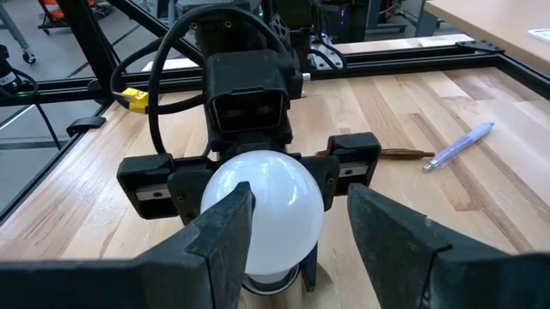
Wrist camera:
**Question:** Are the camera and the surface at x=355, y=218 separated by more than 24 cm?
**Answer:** no

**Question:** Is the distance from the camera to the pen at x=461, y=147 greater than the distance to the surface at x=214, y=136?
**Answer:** yes

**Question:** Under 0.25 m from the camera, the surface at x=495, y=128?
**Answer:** no

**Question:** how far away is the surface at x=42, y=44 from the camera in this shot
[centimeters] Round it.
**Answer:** 286 cm

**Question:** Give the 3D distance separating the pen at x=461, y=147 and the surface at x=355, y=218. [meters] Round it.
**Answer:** 0.31 m

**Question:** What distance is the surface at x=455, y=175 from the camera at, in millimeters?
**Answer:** 310 mm

